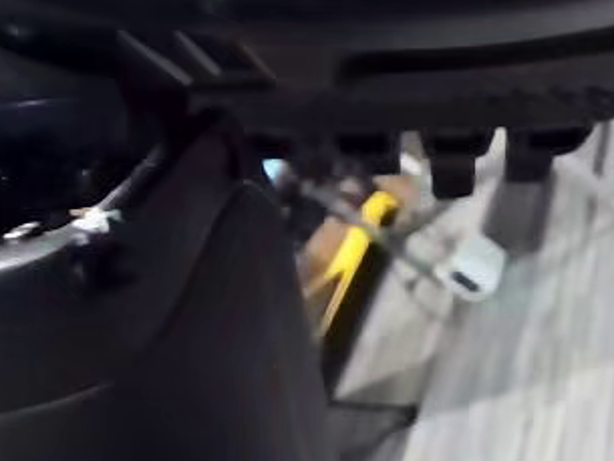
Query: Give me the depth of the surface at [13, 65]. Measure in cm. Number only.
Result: 6.2
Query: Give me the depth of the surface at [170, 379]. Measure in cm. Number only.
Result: 5.9
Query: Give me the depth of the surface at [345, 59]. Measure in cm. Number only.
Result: 6.4
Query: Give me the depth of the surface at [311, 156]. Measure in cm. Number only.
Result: 8.0
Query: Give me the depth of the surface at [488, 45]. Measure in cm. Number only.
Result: 6.2
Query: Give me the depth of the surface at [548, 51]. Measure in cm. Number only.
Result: 6.3
